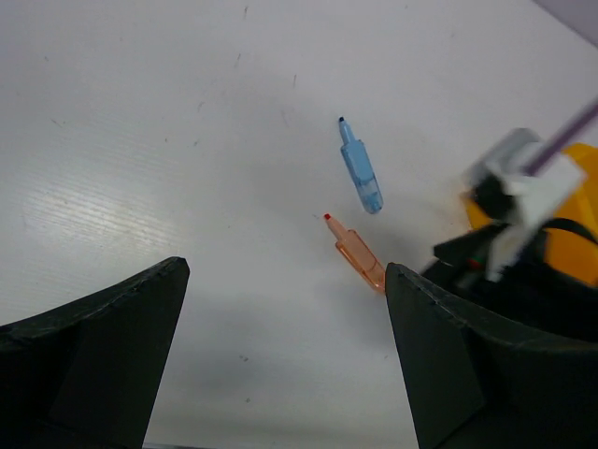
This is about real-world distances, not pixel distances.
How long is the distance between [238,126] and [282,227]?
0.11 meters

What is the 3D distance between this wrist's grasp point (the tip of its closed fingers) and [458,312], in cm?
7.5

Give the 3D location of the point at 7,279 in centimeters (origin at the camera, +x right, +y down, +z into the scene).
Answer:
(-23.1, 4.1, 28.8)

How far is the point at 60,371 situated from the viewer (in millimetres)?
73

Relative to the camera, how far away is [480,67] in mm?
521

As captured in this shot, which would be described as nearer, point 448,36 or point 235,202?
point 235,202

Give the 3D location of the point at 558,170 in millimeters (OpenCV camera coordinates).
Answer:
(139, -31, 195)

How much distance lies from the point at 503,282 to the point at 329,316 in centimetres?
19.9

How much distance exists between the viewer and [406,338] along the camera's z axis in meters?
0.12

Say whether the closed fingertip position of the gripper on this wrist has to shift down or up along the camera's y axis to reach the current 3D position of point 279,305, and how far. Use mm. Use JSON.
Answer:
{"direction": "down", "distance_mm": 62}

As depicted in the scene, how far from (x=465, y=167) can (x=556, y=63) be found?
0.952ft

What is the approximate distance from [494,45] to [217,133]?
446 millimetres

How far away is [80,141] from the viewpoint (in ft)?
1.04

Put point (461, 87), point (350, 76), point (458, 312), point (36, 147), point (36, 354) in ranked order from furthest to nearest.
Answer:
point (461, 87) > point (350, 76) > point (36, 147) > point (458, 312) > point (36, 354)

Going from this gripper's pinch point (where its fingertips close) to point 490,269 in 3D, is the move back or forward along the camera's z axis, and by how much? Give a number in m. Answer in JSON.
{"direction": "forward", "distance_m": 0.074}

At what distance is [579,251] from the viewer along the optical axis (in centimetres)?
46.8

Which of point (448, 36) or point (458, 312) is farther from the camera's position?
point (448, 36)

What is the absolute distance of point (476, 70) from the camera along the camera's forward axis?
1.697 ft

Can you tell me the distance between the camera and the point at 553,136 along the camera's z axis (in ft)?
1.86

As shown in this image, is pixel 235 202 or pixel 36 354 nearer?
pixel 36 354

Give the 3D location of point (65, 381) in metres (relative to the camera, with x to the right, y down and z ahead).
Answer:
(-0.048, 0.032, 0.075)

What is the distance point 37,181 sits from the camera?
30.2 centimetres

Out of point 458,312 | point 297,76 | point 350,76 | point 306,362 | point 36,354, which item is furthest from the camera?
point 350,76

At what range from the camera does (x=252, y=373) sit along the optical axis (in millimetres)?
355

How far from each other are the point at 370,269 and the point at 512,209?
22.3 cm

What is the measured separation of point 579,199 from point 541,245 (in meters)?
0.29

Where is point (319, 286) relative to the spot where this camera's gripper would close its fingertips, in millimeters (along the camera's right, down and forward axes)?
(27, 46, 241)
